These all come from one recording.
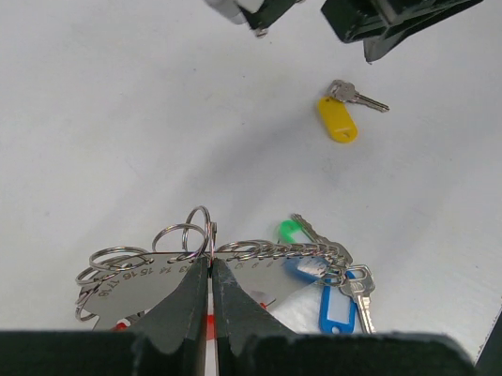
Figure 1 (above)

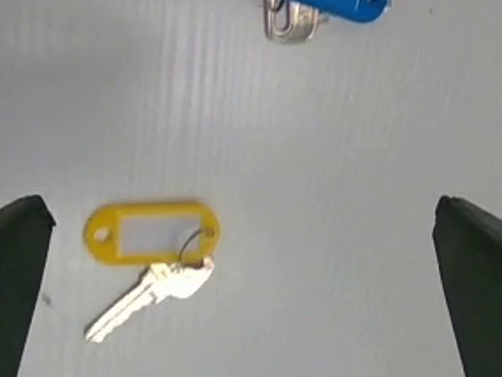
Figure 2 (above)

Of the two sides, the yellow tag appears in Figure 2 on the left.
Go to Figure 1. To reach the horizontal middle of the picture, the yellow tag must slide left.
